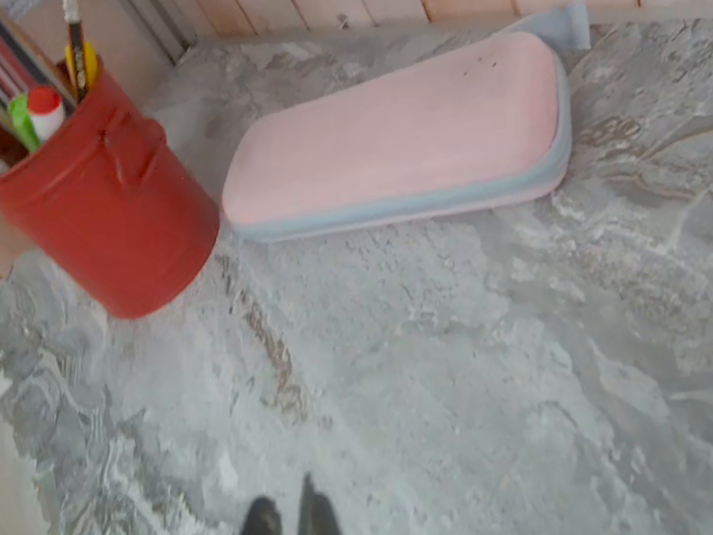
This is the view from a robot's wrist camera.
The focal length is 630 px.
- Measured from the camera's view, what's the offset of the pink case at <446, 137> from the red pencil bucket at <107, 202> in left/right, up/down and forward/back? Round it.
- right: 16 cm, then up: 3 cm, then back: 5 cm
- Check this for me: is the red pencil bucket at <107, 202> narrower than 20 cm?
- yes
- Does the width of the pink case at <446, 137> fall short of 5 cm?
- no
